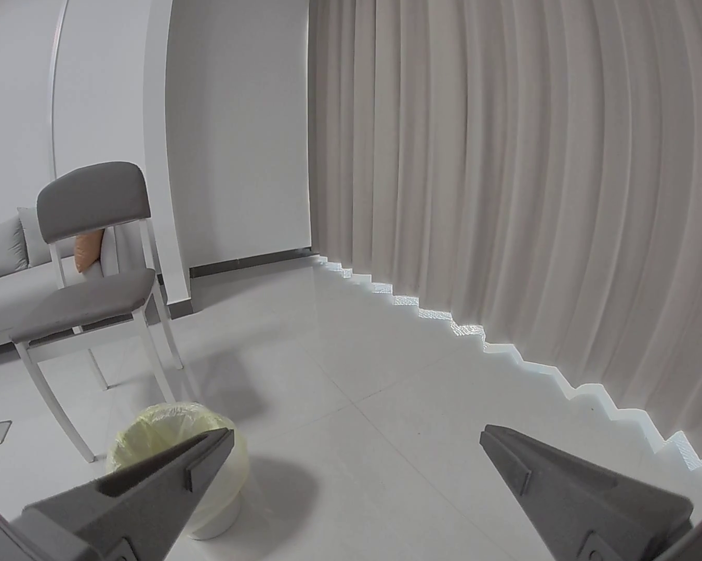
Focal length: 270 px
Prompt: The spot at (x=493, y=277) or the spot at (x=352, y=427), which one's closer? Use a full sentence.
Response: Looking at the spot at (x=352, y=427) and the spot at (x=493, y=277), the camera sits closer to the spot at (x=352, y=427).

Prompt: Work out how far the spot at (x=297, y=445) is from the camera's viewpoint. Use a full sentence.
Response: From where the picture was taken, the spot at (x=297, y=445) is about 25.8 inches away.

Prompt: Estimate the camera's range to the spot at (x=422, y=310). Use a full sentence.
Response: The spot at (x=422, y=310) has a depth from the camera of 57.5 inches.

